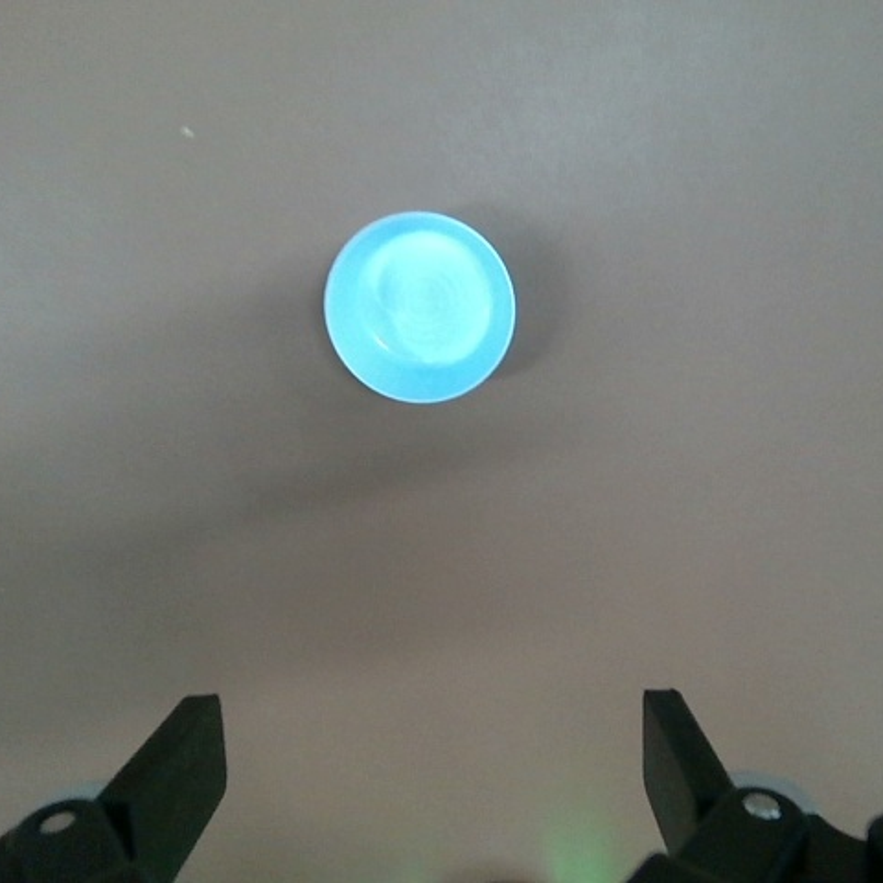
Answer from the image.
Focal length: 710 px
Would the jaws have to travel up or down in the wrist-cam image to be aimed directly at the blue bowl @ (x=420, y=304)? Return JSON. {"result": "up"}
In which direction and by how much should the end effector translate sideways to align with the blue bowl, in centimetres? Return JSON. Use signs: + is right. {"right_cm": -2.8}
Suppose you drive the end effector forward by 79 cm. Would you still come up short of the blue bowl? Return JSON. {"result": false}
